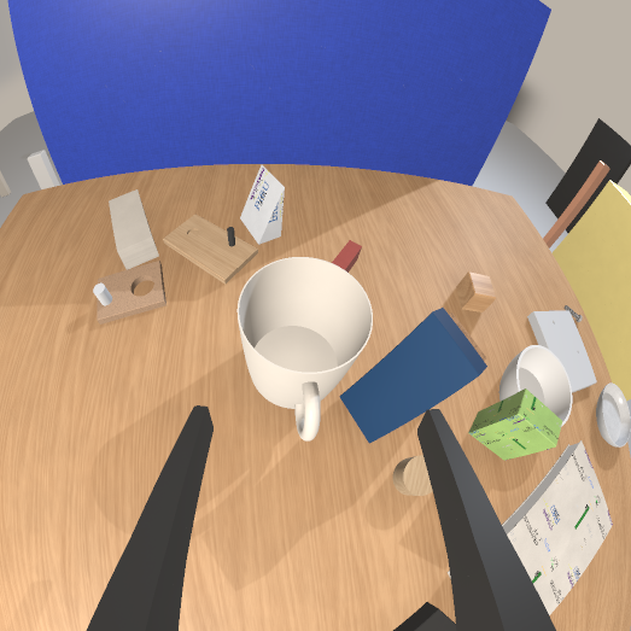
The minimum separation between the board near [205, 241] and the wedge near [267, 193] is 0.012 m.
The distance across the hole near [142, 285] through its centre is 0.028 m.
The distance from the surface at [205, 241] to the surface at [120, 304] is 0.124 m.
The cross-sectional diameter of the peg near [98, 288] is 0.014 m.
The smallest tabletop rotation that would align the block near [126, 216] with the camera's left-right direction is 57 deg.
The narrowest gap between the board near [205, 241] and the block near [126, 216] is 0.011 m.
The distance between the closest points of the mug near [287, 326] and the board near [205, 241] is 0.075 m.
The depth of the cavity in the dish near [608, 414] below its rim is 0.016 m.
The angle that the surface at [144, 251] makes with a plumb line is 0 deg.
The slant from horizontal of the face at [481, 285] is 0 deg.
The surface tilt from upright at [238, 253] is 90 deg.
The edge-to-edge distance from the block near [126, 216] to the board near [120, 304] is 0.008 m.
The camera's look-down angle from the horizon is 58 deg.
